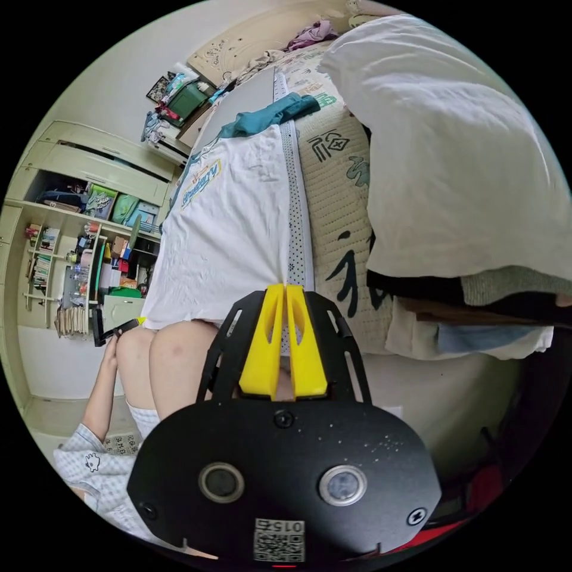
pixel of the shirt: (229, 232)
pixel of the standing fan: not in frame
